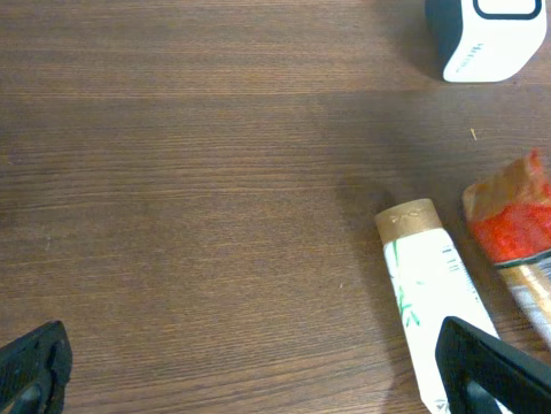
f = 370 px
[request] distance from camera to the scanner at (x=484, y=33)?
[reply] It's roughly 36.4 centimetres from the lens.
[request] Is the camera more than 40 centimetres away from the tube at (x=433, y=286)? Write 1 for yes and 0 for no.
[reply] 0
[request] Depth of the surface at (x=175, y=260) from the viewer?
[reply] Estimated at 30.3 centimetres.
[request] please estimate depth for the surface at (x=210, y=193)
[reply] Depth: 32.8 centimetres.
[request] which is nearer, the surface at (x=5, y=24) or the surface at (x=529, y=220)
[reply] The surface at (x=529, y=220), it seems.
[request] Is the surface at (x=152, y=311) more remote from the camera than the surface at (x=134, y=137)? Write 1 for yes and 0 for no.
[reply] 0
